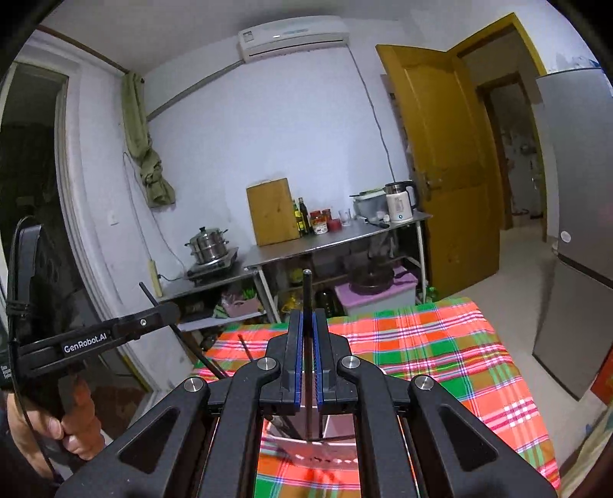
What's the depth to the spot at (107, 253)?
around 96.1 centimeters
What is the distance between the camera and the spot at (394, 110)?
around 153.5 centimeters
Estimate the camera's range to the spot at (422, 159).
around 132.6 centimeters
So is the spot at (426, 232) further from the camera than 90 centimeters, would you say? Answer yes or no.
yes
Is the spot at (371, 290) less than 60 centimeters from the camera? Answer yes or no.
no
